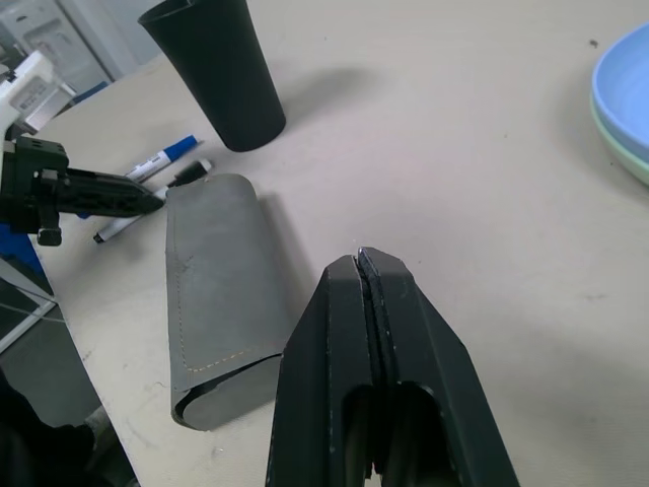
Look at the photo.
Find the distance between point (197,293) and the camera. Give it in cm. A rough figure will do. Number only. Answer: 19
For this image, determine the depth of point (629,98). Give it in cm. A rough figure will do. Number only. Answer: 21
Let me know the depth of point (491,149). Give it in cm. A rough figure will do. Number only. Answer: 24
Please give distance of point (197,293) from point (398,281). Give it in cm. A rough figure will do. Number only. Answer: 14
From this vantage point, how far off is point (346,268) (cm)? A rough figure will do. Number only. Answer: 8
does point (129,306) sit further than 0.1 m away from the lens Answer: Yes.
